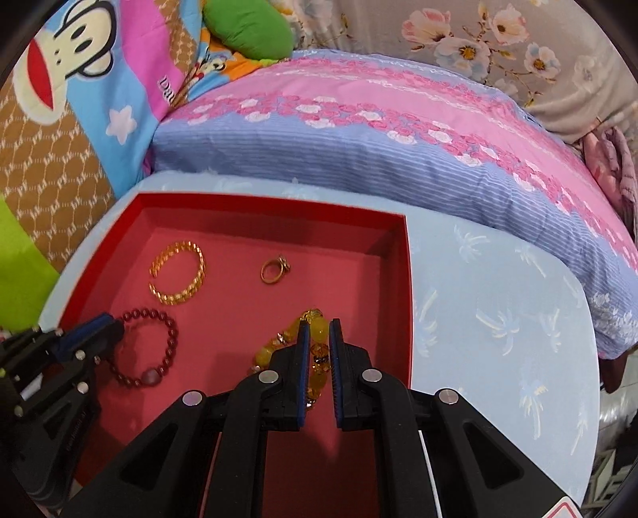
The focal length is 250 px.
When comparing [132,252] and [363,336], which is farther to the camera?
[132,252]

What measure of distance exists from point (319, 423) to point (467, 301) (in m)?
0.15

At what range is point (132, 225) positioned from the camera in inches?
7.22

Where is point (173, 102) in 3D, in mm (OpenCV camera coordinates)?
(-272, -308, 320)

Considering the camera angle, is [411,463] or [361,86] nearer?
[411,463]

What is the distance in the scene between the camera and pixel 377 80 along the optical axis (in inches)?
17.77

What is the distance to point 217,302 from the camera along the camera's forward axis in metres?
0.18

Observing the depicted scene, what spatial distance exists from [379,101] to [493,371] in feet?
1.40

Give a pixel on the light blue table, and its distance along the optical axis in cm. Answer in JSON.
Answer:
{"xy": [499, 298], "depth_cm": 18.0}

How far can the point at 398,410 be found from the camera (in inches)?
2.38

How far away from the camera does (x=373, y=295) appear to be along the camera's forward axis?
0.596ft

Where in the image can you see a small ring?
(274, 272)

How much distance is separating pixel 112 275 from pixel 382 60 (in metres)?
0.98

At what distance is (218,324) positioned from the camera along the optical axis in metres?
0.17

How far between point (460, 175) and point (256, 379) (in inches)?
11.40

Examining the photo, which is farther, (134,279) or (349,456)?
(134,279)

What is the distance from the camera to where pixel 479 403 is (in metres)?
0.13

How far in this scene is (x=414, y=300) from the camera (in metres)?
0.18

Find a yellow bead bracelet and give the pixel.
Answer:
[274,346]

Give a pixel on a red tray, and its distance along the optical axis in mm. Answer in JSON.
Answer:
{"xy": [402, 278], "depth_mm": 146}

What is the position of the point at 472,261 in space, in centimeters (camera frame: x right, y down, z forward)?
(14.5, -0.6, 20.3)

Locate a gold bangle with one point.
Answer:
[177,272]
